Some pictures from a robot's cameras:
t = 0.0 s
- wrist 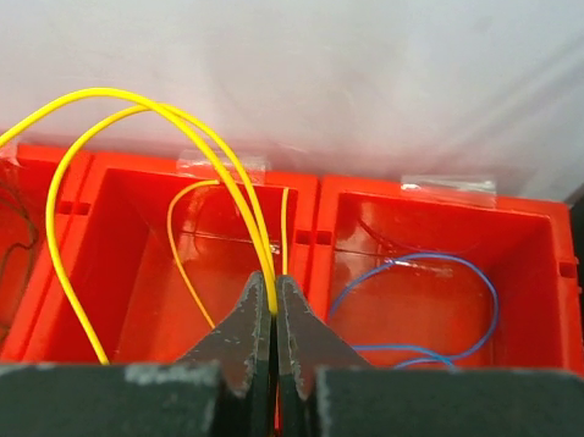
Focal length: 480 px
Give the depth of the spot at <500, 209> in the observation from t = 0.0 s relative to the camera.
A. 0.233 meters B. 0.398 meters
A
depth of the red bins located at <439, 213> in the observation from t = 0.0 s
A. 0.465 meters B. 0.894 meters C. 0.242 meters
C
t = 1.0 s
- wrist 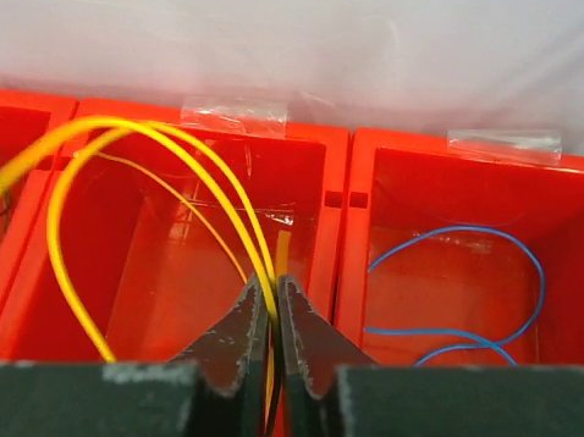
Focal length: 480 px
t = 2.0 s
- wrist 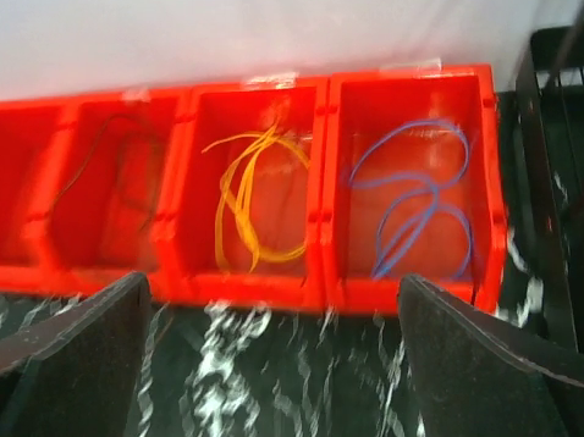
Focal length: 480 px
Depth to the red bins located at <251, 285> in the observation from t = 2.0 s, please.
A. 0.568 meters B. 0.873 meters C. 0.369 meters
C
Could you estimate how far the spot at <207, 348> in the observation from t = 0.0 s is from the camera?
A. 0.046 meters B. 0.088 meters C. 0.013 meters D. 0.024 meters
B
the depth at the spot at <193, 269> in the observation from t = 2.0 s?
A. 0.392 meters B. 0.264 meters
A
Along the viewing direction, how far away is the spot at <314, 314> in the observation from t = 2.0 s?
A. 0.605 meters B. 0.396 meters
B
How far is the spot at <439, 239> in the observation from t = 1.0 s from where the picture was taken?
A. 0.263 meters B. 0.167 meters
A
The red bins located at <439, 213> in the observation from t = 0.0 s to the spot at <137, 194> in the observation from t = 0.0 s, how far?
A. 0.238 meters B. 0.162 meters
B
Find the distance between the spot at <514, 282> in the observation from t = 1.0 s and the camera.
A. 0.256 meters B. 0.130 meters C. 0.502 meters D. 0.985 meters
A
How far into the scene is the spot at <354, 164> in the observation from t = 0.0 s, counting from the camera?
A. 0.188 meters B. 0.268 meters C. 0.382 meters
B
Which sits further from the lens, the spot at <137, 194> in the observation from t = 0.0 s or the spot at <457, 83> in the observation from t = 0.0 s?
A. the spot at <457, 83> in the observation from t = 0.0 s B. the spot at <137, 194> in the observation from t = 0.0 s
B
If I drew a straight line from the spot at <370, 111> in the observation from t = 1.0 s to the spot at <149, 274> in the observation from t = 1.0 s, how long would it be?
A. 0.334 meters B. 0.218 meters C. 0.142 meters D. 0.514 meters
C
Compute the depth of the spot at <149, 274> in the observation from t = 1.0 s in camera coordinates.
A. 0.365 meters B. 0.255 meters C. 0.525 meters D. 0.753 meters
B
